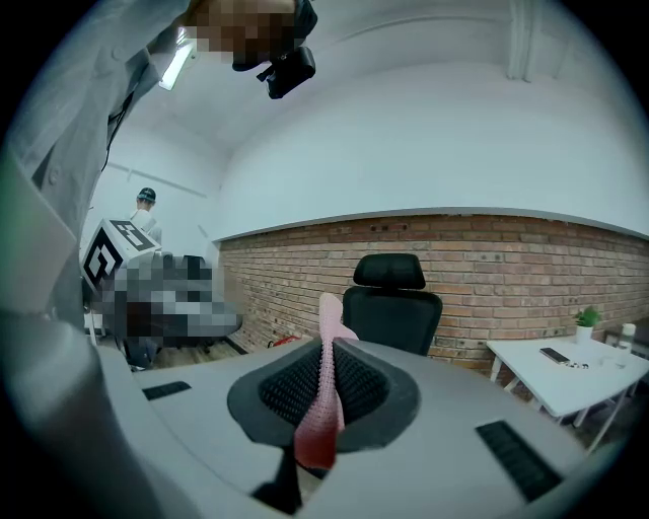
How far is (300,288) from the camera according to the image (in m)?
1.232

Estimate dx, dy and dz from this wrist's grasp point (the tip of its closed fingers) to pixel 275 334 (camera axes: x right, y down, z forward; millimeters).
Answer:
(-485, 621, 1212)

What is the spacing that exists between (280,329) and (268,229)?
3.080ft

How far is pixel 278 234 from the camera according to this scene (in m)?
1.449

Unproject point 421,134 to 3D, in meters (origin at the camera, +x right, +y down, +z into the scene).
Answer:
(0.612, -0.838, 0.733)

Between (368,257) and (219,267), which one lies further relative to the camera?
(219,267)

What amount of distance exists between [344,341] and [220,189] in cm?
309.6

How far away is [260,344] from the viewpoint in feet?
4.653

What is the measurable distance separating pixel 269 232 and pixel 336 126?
1.208 meters

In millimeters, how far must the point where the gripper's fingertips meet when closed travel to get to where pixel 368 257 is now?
779

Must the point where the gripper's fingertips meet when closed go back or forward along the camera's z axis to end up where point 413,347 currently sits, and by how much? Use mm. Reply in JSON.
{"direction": "forward", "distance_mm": 533}

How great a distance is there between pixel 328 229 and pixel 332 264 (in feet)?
0.897

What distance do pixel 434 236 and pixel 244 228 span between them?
171.5cm

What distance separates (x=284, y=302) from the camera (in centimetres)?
130.5

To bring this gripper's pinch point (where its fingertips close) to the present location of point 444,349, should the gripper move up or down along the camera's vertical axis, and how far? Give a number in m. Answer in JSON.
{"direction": "down", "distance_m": 0.446}

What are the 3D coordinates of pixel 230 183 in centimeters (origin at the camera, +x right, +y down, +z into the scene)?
(-148.3, -119.7, 196.1)

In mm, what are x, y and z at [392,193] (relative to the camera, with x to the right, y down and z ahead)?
(377, -401, 805)

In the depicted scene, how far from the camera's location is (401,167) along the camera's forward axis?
0.792 meters

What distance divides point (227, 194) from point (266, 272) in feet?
4.977

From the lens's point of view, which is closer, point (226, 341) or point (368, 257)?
point (368, 257)

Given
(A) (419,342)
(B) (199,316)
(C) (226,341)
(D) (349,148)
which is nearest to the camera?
(B) (199,316)

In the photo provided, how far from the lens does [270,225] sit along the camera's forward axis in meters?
1.301

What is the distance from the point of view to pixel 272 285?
140.8 cm

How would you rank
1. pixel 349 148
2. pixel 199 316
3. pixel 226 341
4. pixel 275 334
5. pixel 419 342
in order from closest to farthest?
pixel 199 316, pixel 419 342, pixel 349 148, pixel 275 334, pixel 226 341

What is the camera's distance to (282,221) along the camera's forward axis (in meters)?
1.226

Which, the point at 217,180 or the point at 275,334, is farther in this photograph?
the point at 217,180

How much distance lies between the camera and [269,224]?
1.312 meters
